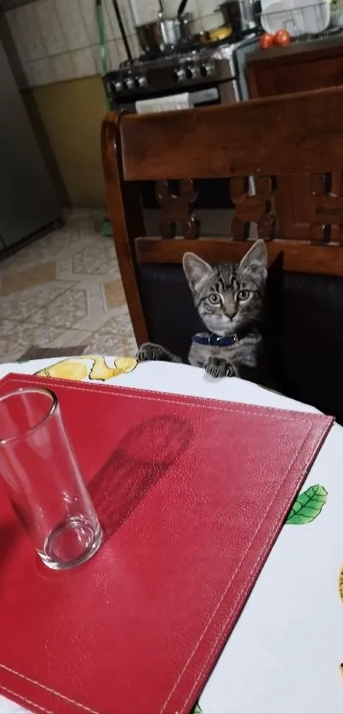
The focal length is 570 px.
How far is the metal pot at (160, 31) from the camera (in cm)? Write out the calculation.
Edge pixels: (137, 36), (191, 32)
Real span ≈ 24.5 cm
Span in the image = √((191 − 137)² + (36 − 32)²) = 54 px
Depth = focal length × real span ÷ span in the image = 570 × 24.5 ÷ 54 = 258.6 cm
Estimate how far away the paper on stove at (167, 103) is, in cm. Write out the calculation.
Edge pixels: (135, 108), (189, 100)
Real span ≈ 22.9 cm
Span in the image = √((189 − 135)² + (108 − 100)²) = 55 px
Depth = focal length × real span ÷ span in the image = 570 × 22.9 ÷ 55 = 237.3 cm
